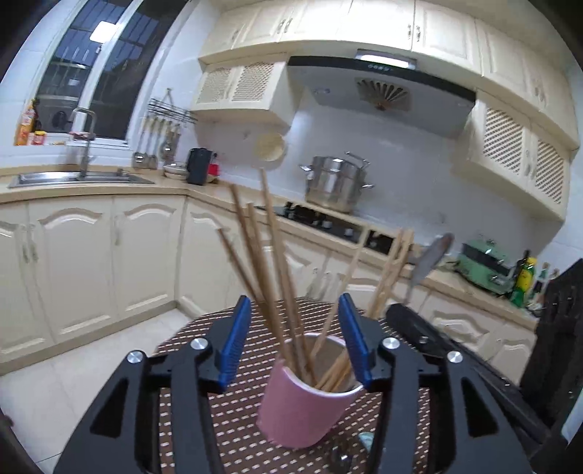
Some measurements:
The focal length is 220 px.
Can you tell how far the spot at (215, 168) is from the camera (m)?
1.551 meters
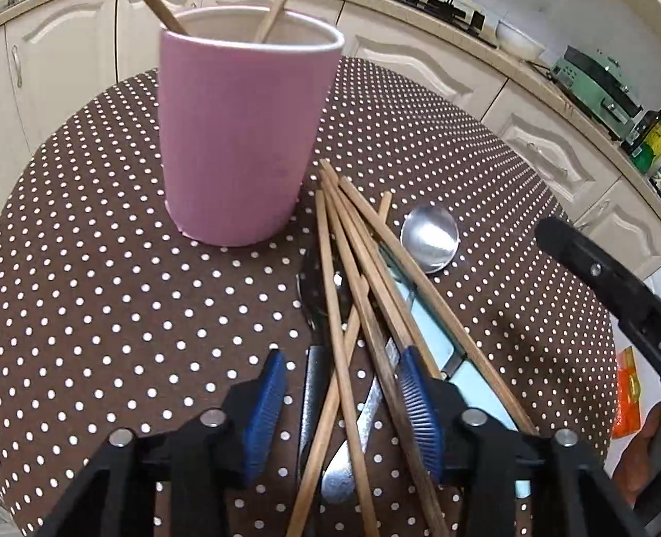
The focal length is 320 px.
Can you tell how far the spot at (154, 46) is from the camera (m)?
0.712 meters
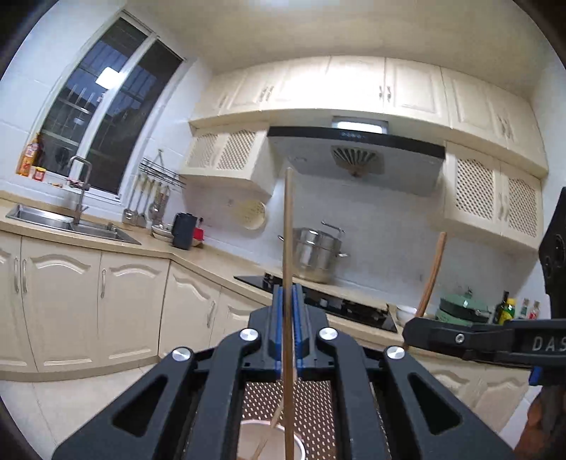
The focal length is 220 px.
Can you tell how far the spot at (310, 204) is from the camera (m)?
1.428 meters
